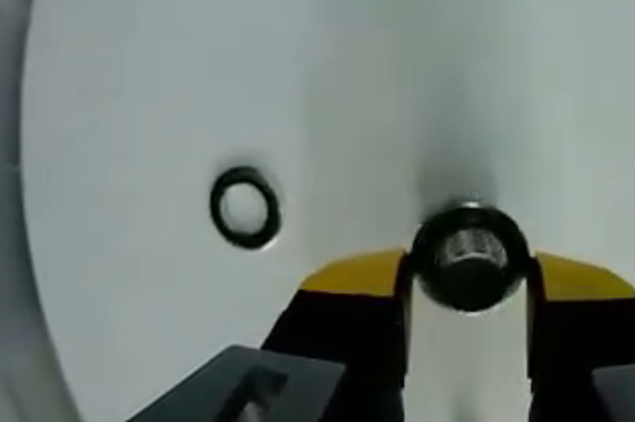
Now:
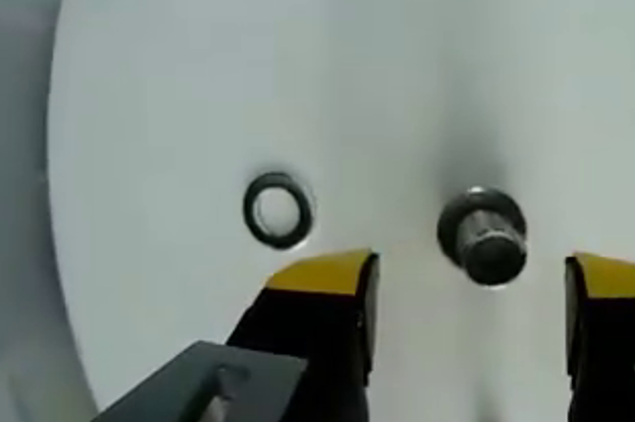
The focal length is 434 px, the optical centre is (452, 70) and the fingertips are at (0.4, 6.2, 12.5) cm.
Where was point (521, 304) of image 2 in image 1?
[505, 317]
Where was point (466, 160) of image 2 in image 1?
[450, 162]
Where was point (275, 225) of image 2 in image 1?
[242, 222]
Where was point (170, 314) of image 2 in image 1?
[146, 313]
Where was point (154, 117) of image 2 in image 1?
[123, 106]
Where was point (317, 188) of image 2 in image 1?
[287, 185]
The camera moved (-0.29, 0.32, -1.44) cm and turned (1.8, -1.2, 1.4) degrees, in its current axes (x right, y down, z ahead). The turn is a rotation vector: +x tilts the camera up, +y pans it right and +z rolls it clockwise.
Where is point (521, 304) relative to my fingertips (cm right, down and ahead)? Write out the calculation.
Same point in image 1: (505, 317)
Lens distortion: noticeable, but triangulation still works here
With the camera's turn undone = (505, 317) rotated by (-1.8, 1.2, -1.4) degrees = (522, 335)
Parallax in y = 335 - 304 = 31 px
Pixels from centre = 335 - 70 = 265 px
Depth = (focal length * move down - pixels from centre * move ahead) / parallax = (434 * 0.32 - 265 * (-1.44)) / 31 = (138.88 - (-381.6)) / 31 = 520.48 / 31 = 16.8 cm
Right of the camera ~ 3.0 cm
Down from the camera ~ 10.2 cm
Offset = (right, down, depth) - fingertips = (3.0, 10.2, 16.8) - (0.4, 6.2, 12.5) = (2.6, 4.0, 4.3) cm
Would closing now pinch that exact spot? no
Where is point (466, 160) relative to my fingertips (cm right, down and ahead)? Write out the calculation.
Same point in image 1: (450, 162)
Lens distortion: small
With the camera's turn undone = (450, 162) rotated by (-1.8, 1.2, -1.4) degrees = (462, 176)
Parallax in y = 176 - 160 = 16 px
Pixels from centre = 176 - 70 = 106 px
Depth = (focal length * move down - pixels from centre * move ahead) / parallax = (434 * 0.32 - 106 * (-1.44)) / 16 = (138.88 - (-152.64)) / 16 = 291.52 / 16 = 18.2 cm
Right of the camera = (x - centre x) * depth / focal length = (466 - 452) * 18.2 / 434 = 0.6 cm
Down from the camera = (y - centre y) * depth / focal length = (160 - 70) * 18.2 / 434 = 3.8 cm
Offset = (right, down, depth) - fingertips = (0.6, 3.8, 18.2) - (0.4, 6.2, 12.5) = (0.2, -2.4, 5.7) cm
Would closing now pinch that exact spot? no
